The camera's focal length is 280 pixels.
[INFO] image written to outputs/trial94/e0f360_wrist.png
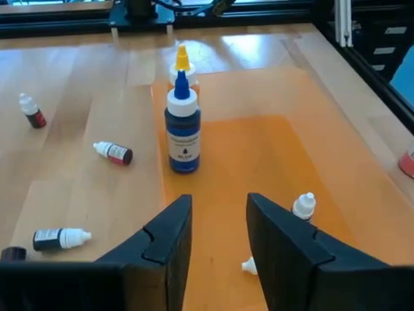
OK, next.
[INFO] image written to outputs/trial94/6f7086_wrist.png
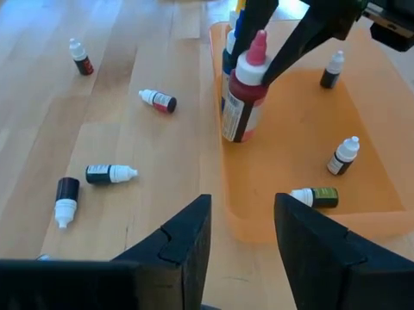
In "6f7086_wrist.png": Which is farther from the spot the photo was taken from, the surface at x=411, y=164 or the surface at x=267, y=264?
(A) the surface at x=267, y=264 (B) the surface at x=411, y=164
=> (B) the surface at x=411, y=164
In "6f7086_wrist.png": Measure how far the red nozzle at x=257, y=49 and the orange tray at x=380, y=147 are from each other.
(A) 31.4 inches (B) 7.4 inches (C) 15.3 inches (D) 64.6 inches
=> (B) 7.4 inches
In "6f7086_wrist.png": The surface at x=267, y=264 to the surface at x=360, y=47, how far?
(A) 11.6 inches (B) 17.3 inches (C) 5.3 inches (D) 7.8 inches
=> (A) 11.6 inches
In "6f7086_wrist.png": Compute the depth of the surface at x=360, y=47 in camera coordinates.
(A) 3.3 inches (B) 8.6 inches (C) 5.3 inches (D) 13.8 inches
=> (D) 13.8 inches
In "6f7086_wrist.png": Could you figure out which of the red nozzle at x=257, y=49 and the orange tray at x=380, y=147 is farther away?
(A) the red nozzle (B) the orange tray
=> (B) the orange tray
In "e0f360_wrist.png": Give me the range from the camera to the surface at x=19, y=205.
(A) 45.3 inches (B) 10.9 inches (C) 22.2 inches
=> (B) 10.9 inches
